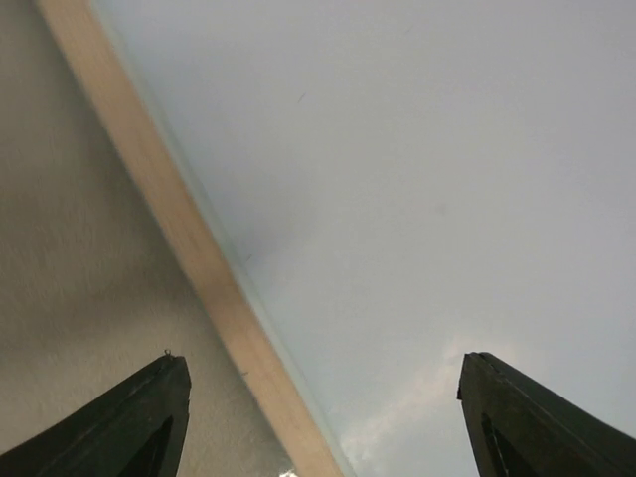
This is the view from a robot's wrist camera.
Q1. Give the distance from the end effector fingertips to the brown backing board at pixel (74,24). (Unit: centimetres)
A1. 14.5 cm

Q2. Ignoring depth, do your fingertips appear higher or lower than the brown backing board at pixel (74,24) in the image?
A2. lower

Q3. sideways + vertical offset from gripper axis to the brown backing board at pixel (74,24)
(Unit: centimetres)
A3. 8.8 cm to the left / 8.2 cm up

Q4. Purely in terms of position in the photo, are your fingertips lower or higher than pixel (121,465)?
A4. higher

